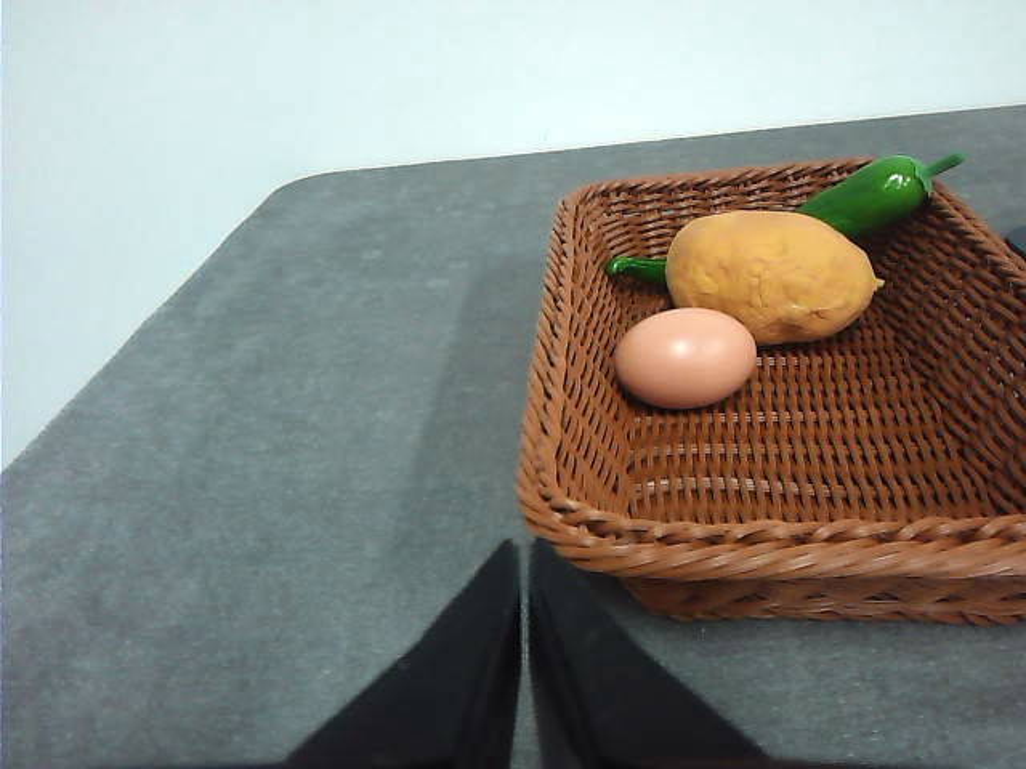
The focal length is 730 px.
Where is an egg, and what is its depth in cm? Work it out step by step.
Pixel: (685, 356)
Endpoints: (614, 358), (755, 358)
Apparent size = 755 − 614 = 141 px
Real size ≈ 5.8 cm
Distance from the camera = focal length × real size ÷ apparent size = 730 × 5.8 ÷ 141 = 30.0 cm
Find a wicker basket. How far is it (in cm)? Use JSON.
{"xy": [853, 487], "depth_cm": 27.0}
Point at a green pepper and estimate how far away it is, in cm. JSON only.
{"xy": [888, 188], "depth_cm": 35.2}
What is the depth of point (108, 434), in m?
0.372
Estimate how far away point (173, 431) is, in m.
0.369
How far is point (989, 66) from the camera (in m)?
0.645
